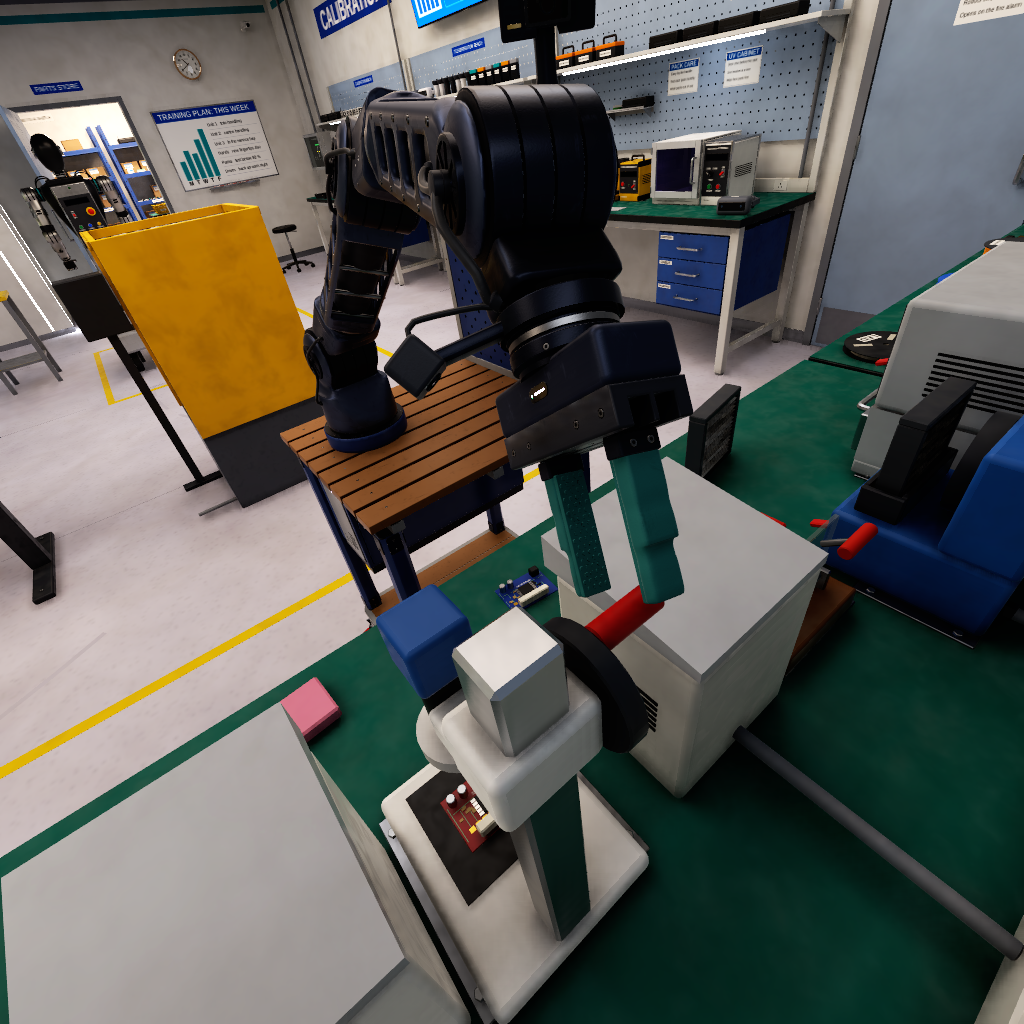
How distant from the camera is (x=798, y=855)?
0.481 meters

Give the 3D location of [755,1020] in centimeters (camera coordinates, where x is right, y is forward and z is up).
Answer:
(19.1, 40.1, -39.9)

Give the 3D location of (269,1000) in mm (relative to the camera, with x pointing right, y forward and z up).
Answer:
(-127, 268, -256)

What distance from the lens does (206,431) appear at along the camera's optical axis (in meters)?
2.364

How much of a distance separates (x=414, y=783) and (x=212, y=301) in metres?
2.314

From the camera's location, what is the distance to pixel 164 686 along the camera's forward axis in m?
1.802

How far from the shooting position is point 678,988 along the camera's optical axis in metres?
0.421

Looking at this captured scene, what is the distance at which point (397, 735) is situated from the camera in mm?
627

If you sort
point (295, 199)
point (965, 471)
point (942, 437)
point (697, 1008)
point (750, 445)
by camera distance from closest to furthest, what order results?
1. point (697, 1008)
2. point (965, 471)
3. point (942, 437)
4. point (750, 445)
5. point (295, 199)

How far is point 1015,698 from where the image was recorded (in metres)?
0.568

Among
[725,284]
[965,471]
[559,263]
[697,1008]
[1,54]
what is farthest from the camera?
[1,54]

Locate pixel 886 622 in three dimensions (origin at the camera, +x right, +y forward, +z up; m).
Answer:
(0.487, 0.664, -0.144)

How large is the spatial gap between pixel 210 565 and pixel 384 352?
2485 mm

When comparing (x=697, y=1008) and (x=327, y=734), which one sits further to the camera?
(x=327, y=734)

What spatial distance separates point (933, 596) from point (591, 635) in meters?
0.619

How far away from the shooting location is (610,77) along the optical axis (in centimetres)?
350.3

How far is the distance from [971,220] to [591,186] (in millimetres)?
3301

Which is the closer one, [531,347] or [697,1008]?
[531,347]

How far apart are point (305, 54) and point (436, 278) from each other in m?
3.647

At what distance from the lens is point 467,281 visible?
139.4 cm

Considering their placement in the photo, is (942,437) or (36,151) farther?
(36,151)

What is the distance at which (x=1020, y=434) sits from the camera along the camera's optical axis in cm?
54.8

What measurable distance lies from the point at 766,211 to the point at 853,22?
863mm
